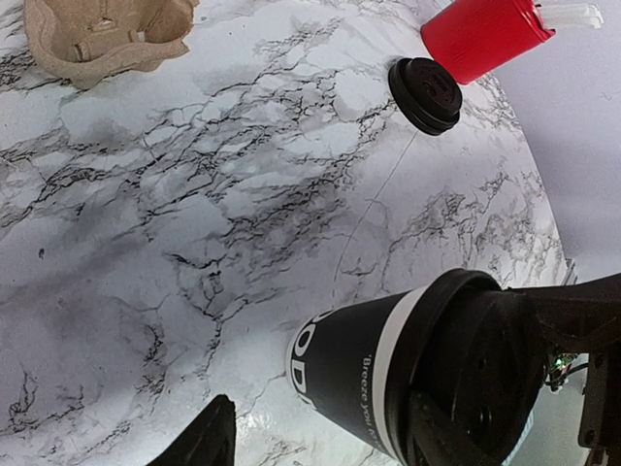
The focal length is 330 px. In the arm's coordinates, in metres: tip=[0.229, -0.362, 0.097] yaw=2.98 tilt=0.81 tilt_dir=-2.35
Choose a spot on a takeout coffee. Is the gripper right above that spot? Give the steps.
Takeout coffee: pixel (344, 374)
Spot straight below the gripper: (233, 363)
Gap right in the image ≈ 0.021 m
Gap up in the image ≈ 0.006 m, after correcting for the viewing angle (in raw pixels, the point is below the landing spot)
Image right, in the arm's axes = (cos(yaw), sin(yaw)) = (cos(2.98), sin(2.98)) = (-0.987, 0.161)
Image up, in the arm's axes = (-sin(yaw), cos(yaw)) = (-0.161, -0.987)
Move = gap right × image right + gap up × image up = 0.021 × (-0.987, 0.161) + 0.006 × (-0.161, -0.987) = (-0.022, -0.003) m
New position = tip + move = (0.229, -0.362) + (-0.022, -0.003) = (0.207, -0.365) m
Length of the move = √((-0.022)² + (-0.003)²) = 0.022 m
Lined up (within 0.02 m)? 0.022 ≥ 0.02, so no
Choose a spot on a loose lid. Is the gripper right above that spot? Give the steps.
Loose lid: pixel (425, 94)
Spot straight below the gripper: (233, 363)
Gap right in the image ≈ 0.166 m
Gap up in the image ≈ 0.223 m
Image right, in the arm's axes = (cos(yaw), sin(yaw)) = (cos(2.98), sin(2.98)) = (-0.987, 0.161)
Image up, in the arm's axes = (-sin(yaw), cos(yaw)) = (-0.161, -0.987)
Move = gap right × image right + gap up × image up = 0.166 × (-0.987, 0.161) + 0.223 × (-0.161, -0.987) = (-0.200, -0.193) m
New position = tip + move = (0.229, -0.362) + (-0.200, -0.193) = (0.029, -0.555) m
Length of the move = √((-0.200)² + (-0.193)²) = 0.278 m
Lined up (within 0.02 m)? 0.278 ≥ 0.02, so no
